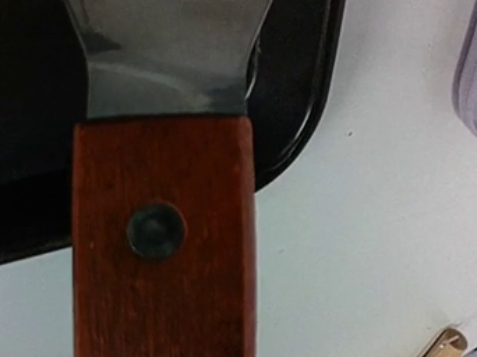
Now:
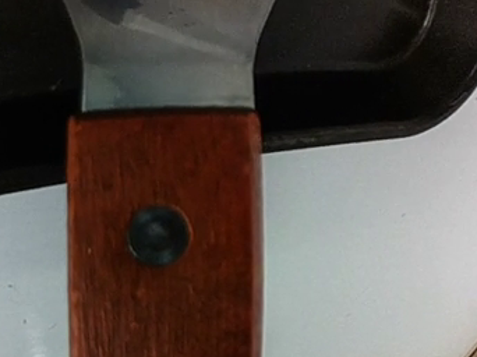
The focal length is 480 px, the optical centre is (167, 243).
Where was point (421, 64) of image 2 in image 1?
hidden
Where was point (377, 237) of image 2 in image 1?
hidden
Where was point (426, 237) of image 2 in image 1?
[320, 264]
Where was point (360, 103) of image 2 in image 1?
hidden
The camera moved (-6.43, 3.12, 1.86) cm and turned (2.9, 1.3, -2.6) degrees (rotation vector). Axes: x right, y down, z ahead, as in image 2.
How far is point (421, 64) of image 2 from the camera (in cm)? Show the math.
Same point in image 1: hidden, so can't triangulate
Depth by eye ≈ 14.7 cm
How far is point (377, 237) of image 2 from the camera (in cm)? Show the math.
Same point in image 1: hidden, so can't triangulate
Depth by eye ≈ 21.8 cm
